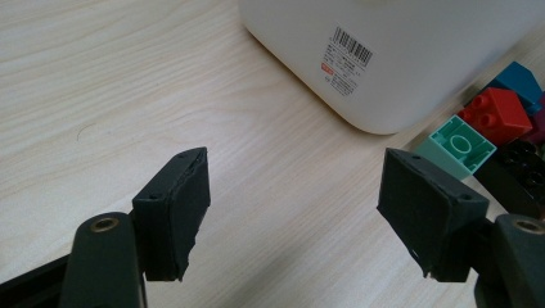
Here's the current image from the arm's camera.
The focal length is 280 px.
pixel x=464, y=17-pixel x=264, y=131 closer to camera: pixel x=464, y=17
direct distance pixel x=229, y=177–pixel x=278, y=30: 10.3 cm
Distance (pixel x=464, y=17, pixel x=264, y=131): 11.7 cm
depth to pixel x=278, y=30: 18.5 cm
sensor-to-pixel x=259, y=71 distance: 21.1 cm
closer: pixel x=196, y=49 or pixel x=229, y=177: pixel x=229, y=177
